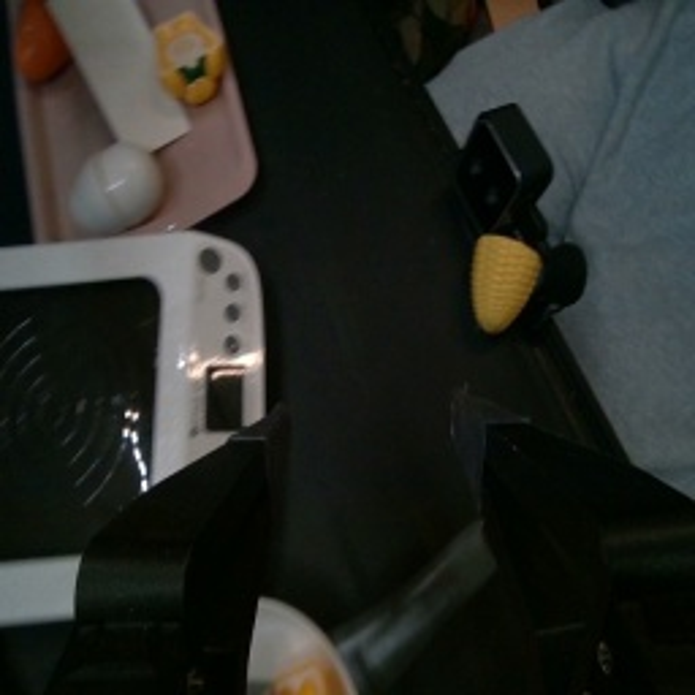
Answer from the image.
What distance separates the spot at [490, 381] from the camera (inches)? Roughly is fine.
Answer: Approx. 10 inches.
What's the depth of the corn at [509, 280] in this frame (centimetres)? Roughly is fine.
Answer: Approx. 24 centimetres.
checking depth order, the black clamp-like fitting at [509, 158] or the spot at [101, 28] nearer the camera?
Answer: The black clamp-like fitting at [509, 158].
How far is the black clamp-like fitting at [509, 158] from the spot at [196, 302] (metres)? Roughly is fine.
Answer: Approx. 0.19 metres.
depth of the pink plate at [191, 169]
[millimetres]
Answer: Approx. 298 millimetres.
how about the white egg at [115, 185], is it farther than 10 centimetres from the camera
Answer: Yes.
